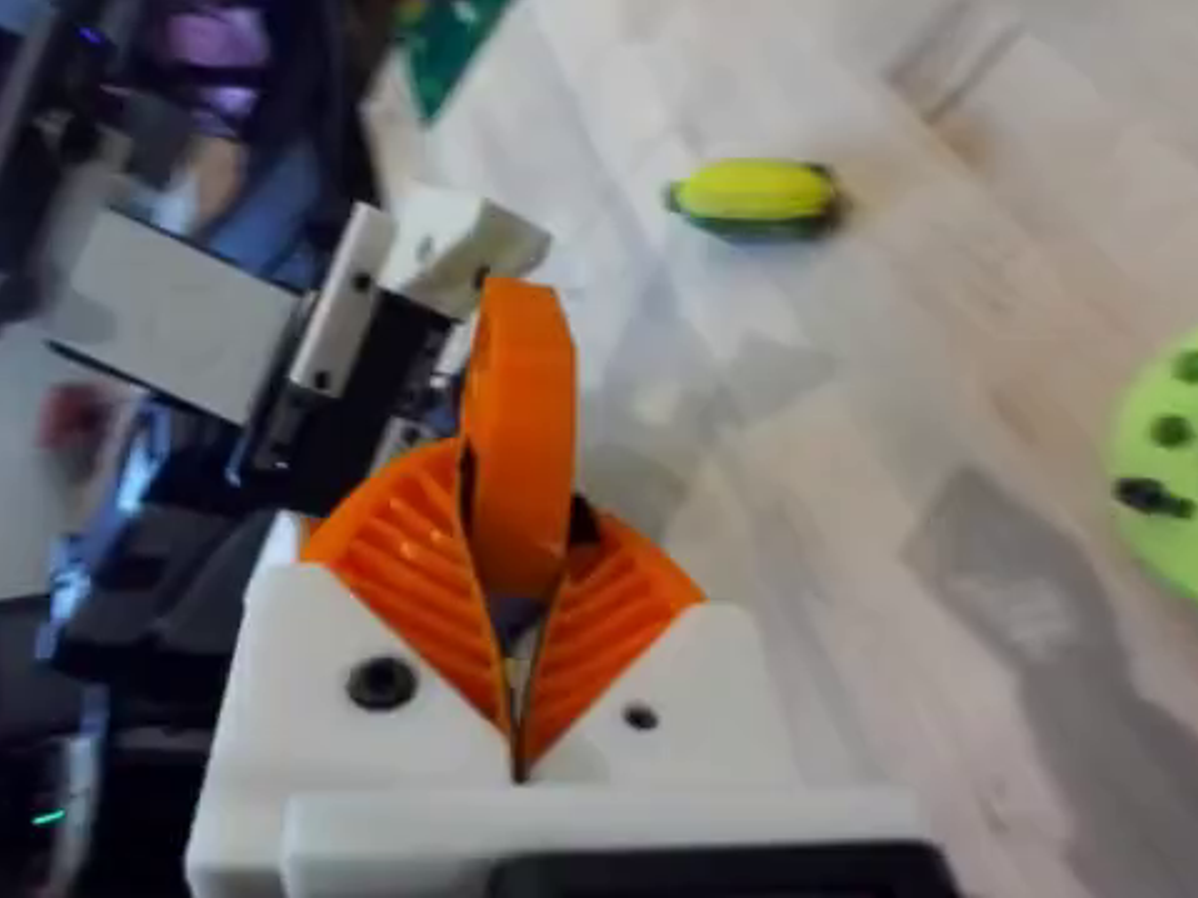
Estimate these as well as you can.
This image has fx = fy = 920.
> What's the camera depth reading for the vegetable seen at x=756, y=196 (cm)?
40.5
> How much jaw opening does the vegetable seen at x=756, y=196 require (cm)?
3.7
